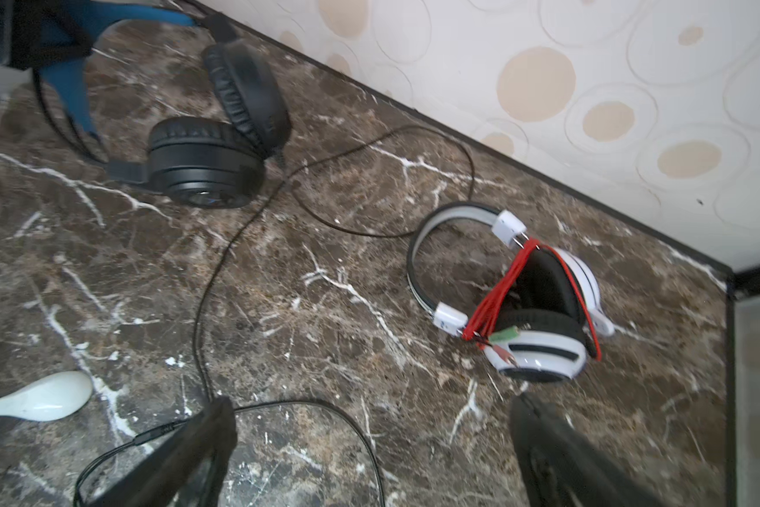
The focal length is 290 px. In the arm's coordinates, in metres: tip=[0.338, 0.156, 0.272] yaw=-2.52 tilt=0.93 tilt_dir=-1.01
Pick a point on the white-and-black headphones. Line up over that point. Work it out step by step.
White-and-black headphones: pixel (541, 339)
Going straight down, the gripper lands at: (353, 400)
Offset right in the picture ≈ 0.176 m
Offset up in the picture ≈ 0.048 m
Picture right, in the arm's axes = (cos(yaw), sin(yaw)) = (cos(-2.52), sin(-2.52)) = (-0.813, -0.582)
Picture up, in the arm's axes = (-sin(yaw), cos(yaw)) = (0.582, -0.813)
Move = offset right * picture right + offset up * picture up = 0.176 * (-0.813, -0.582) + 0.048 * (0.582, -0.813) = (-0.115, -0.141) m
Goal = tip + move = (0.338, 0.156) + (-0.115, -0.141) = (0.223, 0.015) m
Distance to move = sqrt((-0.115)^2 + (-0.141)^2) = 0.182 m
Lined up before moving (within 0.02 m)? 0.182 >= 0.02, so no
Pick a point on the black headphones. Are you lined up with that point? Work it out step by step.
Black headphones: pixel (205, 165)
Going straight down, the gripper lands at: (353, 400)
Offset right in the picture ≈ -0.128 m
Offset up in the picture ≈ 0.162 m
Picture right, in the arm's axes = (cos(yaw), sin(yaw)) = (cos(-2.52), sin(-2.52)) = (-0.813, -0.582)
Picture up, in the arm's axes = (-sin(yaw), cos(yaw)) = (0.582, -0.813)
Move = offset right * picture right + offset up * picture up = -0.128 * (-0.813, -0.582) + 0.162 * (0.582, -0.813) = (0.198, -0.057) m
Goal = tip + move = (0.338, 0.156) + (0.198, -0.057) = (0.536, 0.099) m
Distance to move = sqrt(0.198^2 + (-0.057)^2) = 0.206 m
Lined up (within 0.02 m)? 0.206 >= 0.02, so no
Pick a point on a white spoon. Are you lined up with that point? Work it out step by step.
White spoon: pixel (54, 395)
Going straight down, the gripper lands at: (353, 400)
Offset right in the picture ≈ -0.304 m
Offset up in the picture ≈ 0.008 m
Picture right, in the arm's axes = (cos(yaw), sin(yaw)) = (cos(-2.52), sin(-2.52)) = (-0.813, -0.582)
Picture up, in the arm's axes = (-sin(yaw), cos(yaw)) = (0.582, -0.813)
Move = offset right * picture right + offset up * picture up = -0.304 * (-0.813, -0.582) + 0.008 * (0.582, -0.813) = (0.252, 0.170) m
Goal = tip + move = (0.338, 0.156) + (0.252, 0.170) = (0.590, 0.326) m
Distance to move = sqrt(0.252^2 + 0.170^2) = 0.304 m
Lined up (within 0.02 m)? 0.304 >= 0.02, so no
